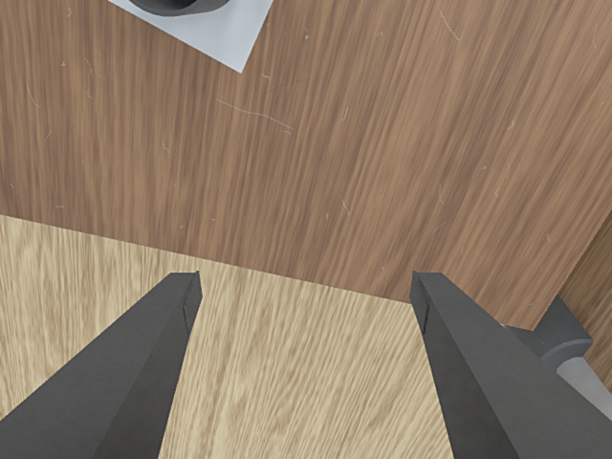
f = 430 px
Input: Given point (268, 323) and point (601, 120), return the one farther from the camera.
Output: point (268, 323)
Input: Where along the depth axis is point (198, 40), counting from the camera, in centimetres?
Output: 35
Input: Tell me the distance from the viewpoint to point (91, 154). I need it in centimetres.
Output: 40
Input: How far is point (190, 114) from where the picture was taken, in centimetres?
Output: 38
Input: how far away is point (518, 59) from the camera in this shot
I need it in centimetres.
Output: 34
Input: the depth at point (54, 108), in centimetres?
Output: 38
